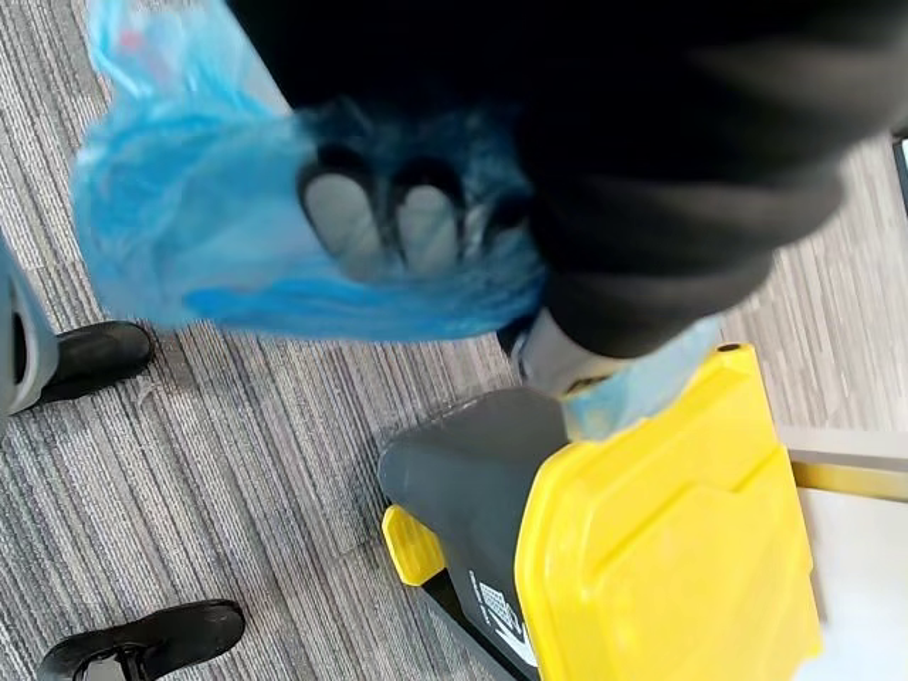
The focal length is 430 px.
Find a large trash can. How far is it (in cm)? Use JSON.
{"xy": [644, 554], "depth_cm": 28.8}
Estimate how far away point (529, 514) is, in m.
0.297
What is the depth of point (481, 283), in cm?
8.9
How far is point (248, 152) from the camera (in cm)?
7.9
